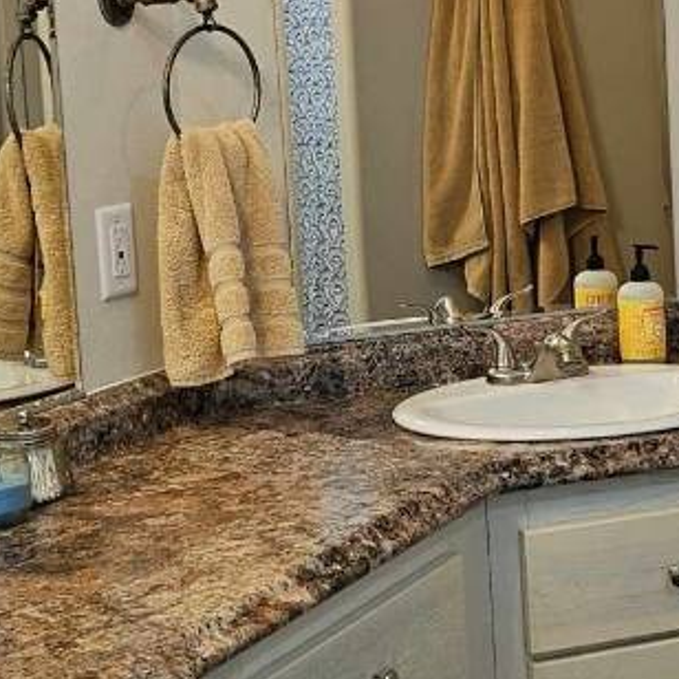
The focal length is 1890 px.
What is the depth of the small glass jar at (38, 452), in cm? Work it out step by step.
Edges: (26, 407), (51, 505)
True size ~ 11.6 cm
Size in the image = sqrt((51 - 26)**2 + (505 - 407)**2) = 101 px
Distance from the camera = focal length * true size / size in the image = 1890 * 11.6 / 101 = 217.1 cm
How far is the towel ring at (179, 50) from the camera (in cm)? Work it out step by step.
Edges: (213, 14), (178, 138)
True size ~ 17.8 cm
Size in the image = sqrt((213 - 178)**2 + (138 - 14)**2) = 129 px
Distance from the camera = focal length * true size / size in the image = 1890 * 17.8 / 129 = 260.8 cm
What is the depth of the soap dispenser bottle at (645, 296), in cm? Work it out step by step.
Edges: (639, 244), (642, 363)
True size ~ 17.6 cm
Size in the image = sqrt((642 - 639)**2 + (363 - 244)**2) = 119 px
Distance from the camera = focal length * true size / size in the image = 1890 * 17.6 / 119 = 279.5 cm
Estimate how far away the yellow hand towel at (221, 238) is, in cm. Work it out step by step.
Edges: (200, 125), (237, 372)
True size ~ 32.9 cm
Size in the image = sqrt((237 - 200)**2 + (372 - 125)**2) = 250 px
Distance from the camera = focal length * true size / size in the image = 1890 * 32.9 / 250 = 248.7 cm
